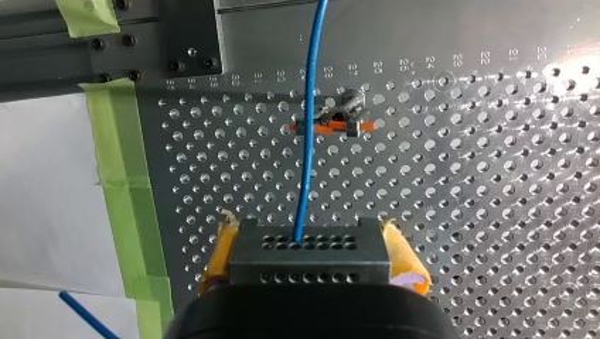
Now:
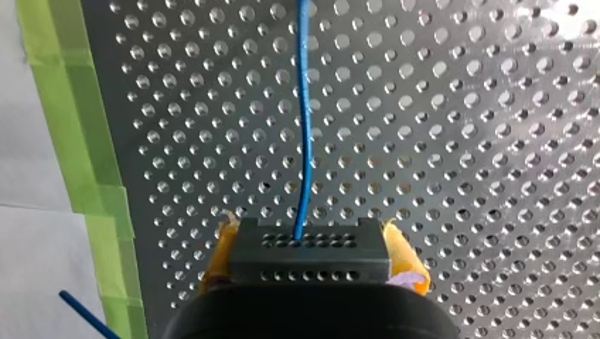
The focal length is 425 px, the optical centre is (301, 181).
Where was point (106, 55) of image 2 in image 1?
[161, 181]
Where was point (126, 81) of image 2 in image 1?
[175, 199]
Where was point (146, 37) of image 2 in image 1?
[191, 168]
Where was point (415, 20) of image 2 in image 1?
[387, 159]
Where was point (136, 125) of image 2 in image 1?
[181, 230]
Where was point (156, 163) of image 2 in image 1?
[194, 259]
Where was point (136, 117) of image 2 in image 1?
[181, 225]
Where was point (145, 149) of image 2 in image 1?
[186, 248]
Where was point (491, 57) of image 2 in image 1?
[444, 185]
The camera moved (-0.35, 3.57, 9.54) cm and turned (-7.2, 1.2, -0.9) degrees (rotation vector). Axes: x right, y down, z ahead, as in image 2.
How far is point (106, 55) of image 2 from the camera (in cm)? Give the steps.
In image 1: (161, 181)
Lens distortion: small
Without the rotation = (161, 181) rotated by (7.2, -1.2, 0.9) degrees = (150, 125)
Shift in y = 125 - 55 = 70 px
Pixels from centre = 125 - 181 = -56 px
Depth = (focal length * move down - pixels from centre * move ahead) / shift = (425 * 3.57 - (-56) * 9.54) / 70 = (1517.25 - (-534.24)) / 70 = 2051.49 / 70 = 29.3 cm
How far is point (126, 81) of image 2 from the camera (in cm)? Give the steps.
In image 1: (175, 199)
Lens distortion: small
Without the rotation = (175, 199) rotated by (7.2, -1.2, 0.9) degrees = (165, 143)
Shift in y = 143 - 81 = 62 px
Pixels from centre = 143 - 181 = -38 px
Depth = (focal length * move down - pixels from centre * move ahead) / shift = (425 * 3.57 - (-38) * 9.54) / 62 = (1517.25 - (-362.52)) / 62 = 1879.77 / 62 = 30.3 cm
